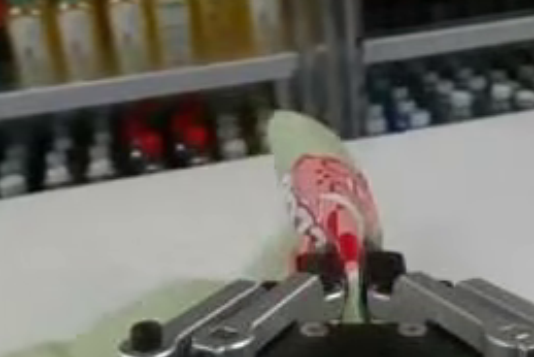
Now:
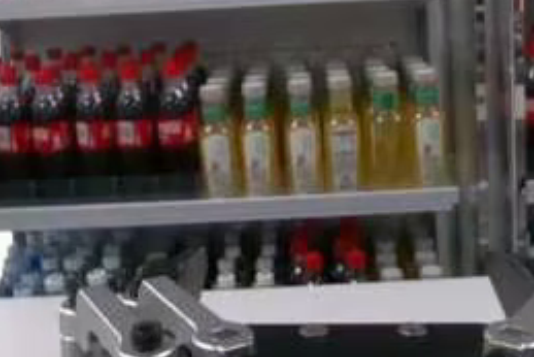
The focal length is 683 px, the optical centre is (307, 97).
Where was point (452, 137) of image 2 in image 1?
[287, 1]
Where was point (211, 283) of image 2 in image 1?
[40, 179]
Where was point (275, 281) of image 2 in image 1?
[111, 168]
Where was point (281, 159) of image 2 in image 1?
[104, 39]
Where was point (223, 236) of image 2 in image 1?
[51, 127]
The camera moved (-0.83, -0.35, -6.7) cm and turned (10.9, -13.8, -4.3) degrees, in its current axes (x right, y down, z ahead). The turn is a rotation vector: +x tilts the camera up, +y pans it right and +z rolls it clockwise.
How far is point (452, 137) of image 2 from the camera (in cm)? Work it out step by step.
Match in image 1: (287, 1)
Lens distortion: small
Without the rotation = (287, 1) rotated by (-10.9, 13.8, 4.3) degrees = (456, 136)
Parallax in x = 456 - 452 = 4 px, too small to triangulate
Depth by eye ≈ 115.7 cm
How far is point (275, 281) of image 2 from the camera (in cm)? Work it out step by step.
Match in image 1: (111, 168)
Lens distortion: small
Without the rotation = (111, 168) rotated by (-10.9, 13.8, 4.3) degrees = (267, 290)
Parallax in y = 290 - 281 = 9 px, too small to triangulate
Depth by eye ≈ 120.3 cm
